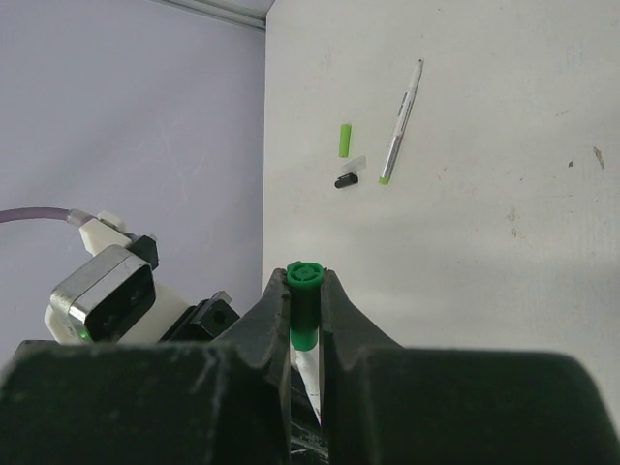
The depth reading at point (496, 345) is 0.29 m.
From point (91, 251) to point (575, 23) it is 0.33 m.
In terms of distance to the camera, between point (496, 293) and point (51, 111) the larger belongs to point (51, 111).
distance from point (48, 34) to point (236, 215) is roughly 0.48 m
